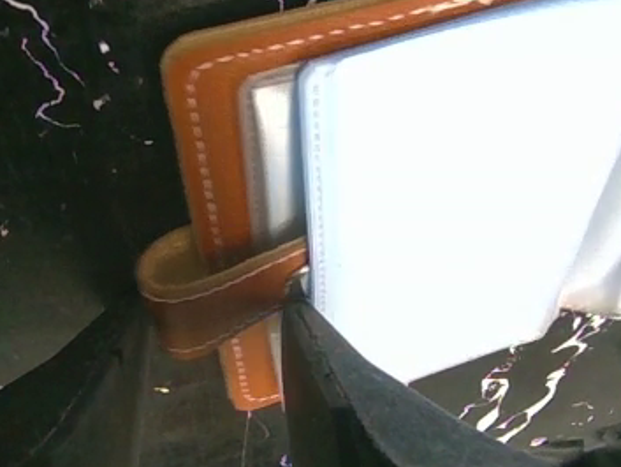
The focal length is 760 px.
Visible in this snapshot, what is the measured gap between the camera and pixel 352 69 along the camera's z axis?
109mm

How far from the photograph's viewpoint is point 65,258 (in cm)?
12.9

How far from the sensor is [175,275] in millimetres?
133

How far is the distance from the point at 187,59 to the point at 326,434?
0.171 ft

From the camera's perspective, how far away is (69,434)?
0.079 meters

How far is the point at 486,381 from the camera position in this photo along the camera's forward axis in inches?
8.99

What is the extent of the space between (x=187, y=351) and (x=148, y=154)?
0.041 metres

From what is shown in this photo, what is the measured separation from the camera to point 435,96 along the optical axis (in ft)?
0.388

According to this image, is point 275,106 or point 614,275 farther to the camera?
point 614,275

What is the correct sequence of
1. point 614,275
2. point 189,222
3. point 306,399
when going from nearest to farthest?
point 306,399 → point 189,222 → point 614,275

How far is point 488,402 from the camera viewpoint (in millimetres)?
242

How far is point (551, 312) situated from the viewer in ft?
0.592

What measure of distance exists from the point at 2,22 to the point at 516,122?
8.2cm

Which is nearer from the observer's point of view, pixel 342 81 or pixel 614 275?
pixel 342 81

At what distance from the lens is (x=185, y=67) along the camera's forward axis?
10.3 cm

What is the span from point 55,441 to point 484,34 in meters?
0.081

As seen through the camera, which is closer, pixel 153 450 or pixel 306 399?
pixel 306 399

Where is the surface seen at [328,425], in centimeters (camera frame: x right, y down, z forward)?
(0.2, 2.2, 8.8)

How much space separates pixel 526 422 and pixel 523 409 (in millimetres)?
13

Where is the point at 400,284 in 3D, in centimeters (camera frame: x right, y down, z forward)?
(1.7, 1.0, 14.9)

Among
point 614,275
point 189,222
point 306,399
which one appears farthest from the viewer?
point 614,275

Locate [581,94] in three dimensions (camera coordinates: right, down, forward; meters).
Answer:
(0.044, -0.023, 0.129)
